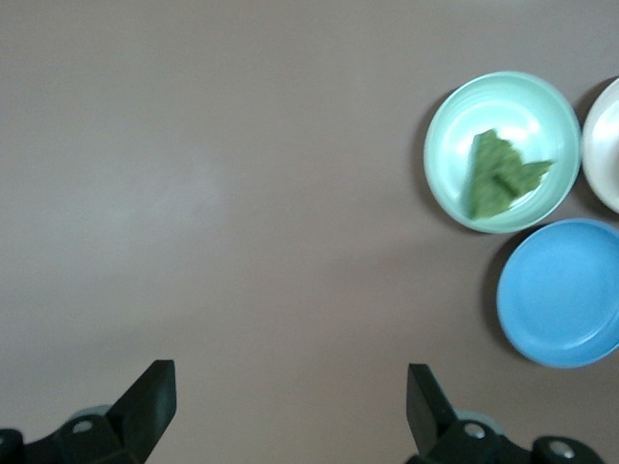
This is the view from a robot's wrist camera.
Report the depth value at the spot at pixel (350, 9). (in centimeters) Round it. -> The depth is 49 centimeters.
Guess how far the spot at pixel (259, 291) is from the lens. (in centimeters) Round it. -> 52 centimeters, roughly.
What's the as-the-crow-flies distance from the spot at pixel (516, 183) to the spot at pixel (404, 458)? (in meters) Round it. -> Around 0.40 meters, point to point.
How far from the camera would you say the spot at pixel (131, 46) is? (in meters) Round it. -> Its depth is about 0.49 meters.
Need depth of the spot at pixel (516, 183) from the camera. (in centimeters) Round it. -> 50 centimeters.
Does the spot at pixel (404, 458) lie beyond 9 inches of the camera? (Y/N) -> Y.
